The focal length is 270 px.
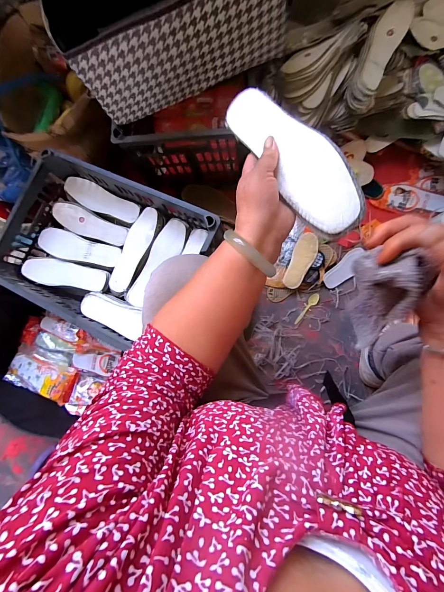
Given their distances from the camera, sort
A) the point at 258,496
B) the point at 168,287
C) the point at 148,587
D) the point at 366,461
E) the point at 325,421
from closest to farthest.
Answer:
the point at 148,587 → the point at 258,496 → the point at 366,461 → the point at 325,421 → the point at 168,287

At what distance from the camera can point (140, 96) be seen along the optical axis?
0.578m

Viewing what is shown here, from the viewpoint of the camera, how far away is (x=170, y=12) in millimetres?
458

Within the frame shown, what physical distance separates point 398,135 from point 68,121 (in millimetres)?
877

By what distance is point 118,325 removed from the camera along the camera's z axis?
662mm

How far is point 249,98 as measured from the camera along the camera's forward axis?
33.6cm

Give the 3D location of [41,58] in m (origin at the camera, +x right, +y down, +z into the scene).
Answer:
(-0.527, -0.693, 0.791)

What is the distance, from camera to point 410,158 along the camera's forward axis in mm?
790

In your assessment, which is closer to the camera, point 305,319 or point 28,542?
point 28,542

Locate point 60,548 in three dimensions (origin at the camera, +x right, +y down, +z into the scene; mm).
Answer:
(-86, 134, 144)

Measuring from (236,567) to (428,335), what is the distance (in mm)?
262

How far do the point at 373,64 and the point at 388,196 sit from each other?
32.9 centimetres

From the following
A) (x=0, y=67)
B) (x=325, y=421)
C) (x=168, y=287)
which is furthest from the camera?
(x=0, y=67)

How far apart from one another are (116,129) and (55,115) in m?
0.295

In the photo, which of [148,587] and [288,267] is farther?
[288,267]

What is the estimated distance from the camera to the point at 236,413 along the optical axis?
0.907ft

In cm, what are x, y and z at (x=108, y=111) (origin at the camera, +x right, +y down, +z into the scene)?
(-24.9, -40.5, 59.4)

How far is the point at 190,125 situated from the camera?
2.691 feet

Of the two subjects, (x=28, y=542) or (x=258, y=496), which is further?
(x=258, y=496)

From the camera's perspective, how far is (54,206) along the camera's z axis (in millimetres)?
724

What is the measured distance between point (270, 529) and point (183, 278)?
259 mm

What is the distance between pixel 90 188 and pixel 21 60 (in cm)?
42.0

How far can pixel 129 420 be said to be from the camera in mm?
233
